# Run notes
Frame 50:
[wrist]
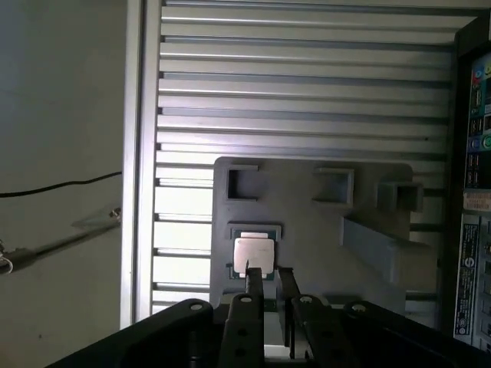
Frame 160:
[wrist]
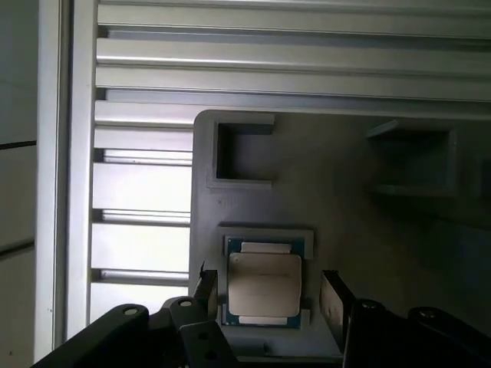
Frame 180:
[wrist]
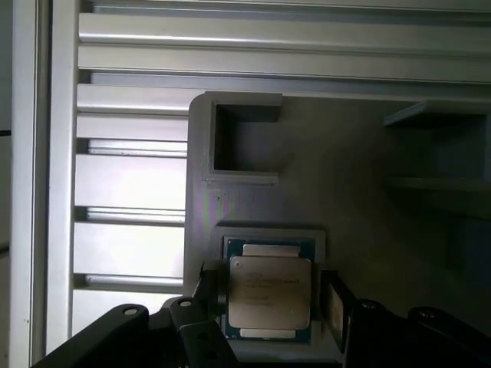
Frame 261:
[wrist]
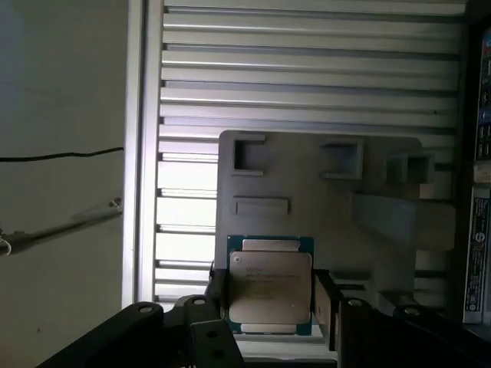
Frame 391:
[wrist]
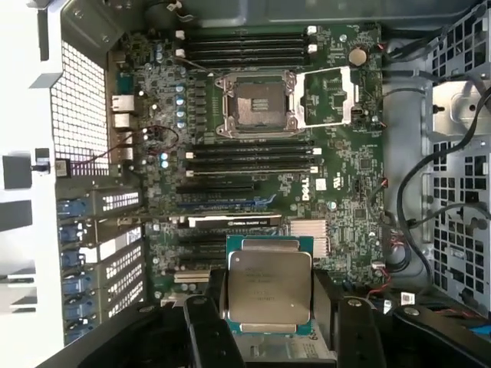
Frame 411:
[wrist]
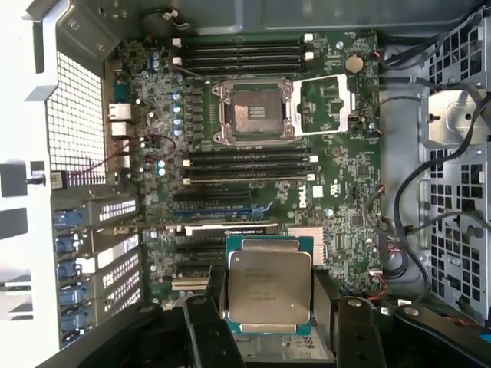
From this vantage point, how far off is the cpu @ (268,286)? 157 millimeters
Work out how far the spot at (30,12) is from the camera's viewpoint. 209 millimeters
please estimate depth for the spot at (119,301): 295 millimeters
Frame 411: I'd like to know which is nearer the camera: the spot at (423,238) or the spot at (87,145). the spot at (87,145)
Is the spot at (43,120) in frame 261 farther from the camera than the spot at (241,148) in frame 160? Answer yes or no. yes
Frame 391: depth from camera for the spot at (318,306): 141 millimeters
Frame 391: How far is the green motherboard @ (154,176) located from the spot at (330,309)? 283 millimeters
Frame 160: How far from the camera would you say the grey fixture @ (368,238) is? 189 millimeters
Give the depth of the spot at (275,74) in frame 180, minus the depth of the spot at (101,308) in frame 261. -1016 millimeters
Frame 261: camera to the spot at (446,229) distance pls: 187 millimeters
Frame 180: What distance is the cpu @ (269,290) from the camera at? 154 millimeters
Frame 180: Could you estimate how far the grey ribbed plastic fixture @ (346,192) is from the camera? 166 millimeters
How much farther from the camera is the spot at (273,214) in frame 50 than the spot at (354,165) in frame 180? 167 millimeters
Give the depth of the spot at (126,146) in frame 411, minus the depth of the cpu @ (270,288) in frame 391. 182 millimeters
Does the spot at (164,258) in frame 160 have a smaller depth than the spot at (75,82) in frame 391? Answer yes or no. yes
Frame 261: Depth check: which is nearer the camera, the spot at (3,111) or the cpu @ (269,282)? the cpu @ (269,282)
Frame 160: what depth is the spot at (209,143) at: 153 millimeters
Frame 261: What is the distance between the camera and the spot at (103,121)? 1143 millimeters
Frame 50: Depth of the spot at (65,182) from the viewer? 1154 millimeters
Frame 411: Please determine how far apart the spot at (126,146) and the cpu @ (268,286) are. 253 millimeters
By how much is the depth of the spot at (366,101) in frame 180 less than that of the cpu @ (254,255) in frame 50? 155 millimeters
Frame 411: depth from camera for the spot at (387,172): 372 millimeters
